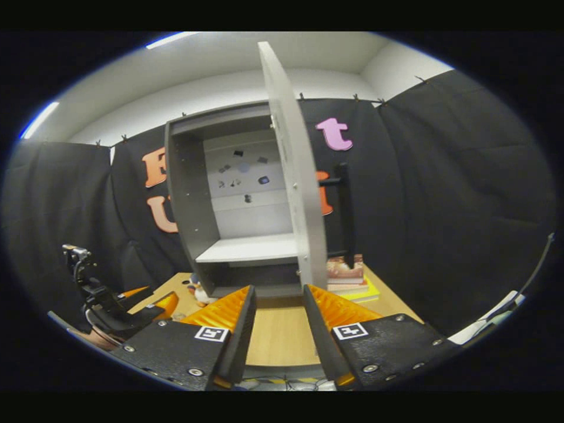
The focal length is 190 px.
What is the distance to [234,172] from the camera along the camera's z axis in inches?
35.75

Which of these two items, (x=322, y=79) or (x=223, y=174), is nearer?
(x=223, y=174)

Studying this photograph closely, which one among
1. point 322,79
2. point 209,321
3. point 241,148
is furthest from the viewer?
point 322,79

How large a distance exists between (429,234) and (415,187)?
1.103 ft

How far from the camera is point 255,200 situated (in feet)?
3.088

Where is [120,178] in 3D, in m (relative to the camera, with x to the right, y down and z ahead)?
(-1.223, -0.301, 1.009)

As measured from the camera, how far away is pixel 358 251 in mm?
1108

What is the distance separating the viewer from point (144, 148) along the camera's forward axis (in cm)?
100.7

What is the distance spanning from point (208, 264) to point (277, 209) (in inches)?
17.76

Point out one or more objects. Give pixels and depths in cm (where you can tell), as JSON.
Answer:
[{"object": "tall white cabinet door", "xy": [297, 194]}, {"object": "grey cabinet", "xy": [191, 194], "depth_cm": 71.3}]

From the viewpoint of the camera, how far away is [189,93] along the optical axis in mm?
1209

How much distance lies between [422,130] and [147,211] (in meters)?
1.884

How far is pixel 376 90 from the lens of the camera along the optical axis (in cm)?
130.2

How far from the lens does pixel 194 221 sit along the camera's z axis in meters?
0.706

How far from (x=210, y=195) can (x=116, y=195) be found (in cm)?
91.7

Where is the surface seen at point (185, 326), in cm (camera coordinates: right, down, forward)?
(-4.6, 6.3, 6.5)

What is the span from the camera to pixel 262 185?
926 mm

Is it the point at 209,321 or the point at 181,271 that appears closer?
the point at 209,321
